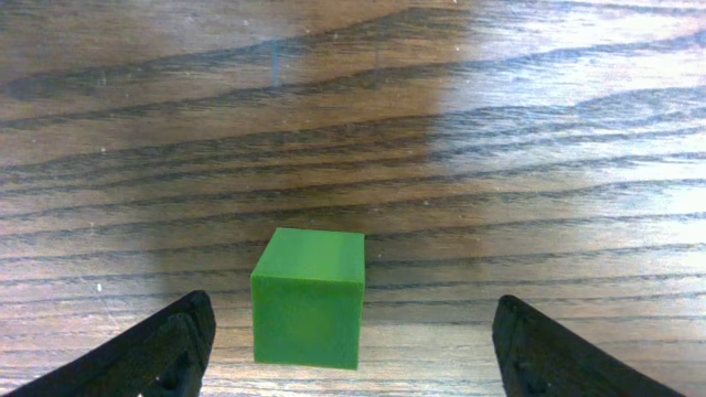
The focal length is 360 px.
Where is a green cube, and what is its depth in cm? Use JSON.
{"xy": [307, 312], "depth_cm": 8.4}
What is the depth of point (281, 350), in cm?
8.7
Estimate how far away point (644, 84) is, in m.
0.090
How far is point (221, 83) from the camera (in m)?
0.092
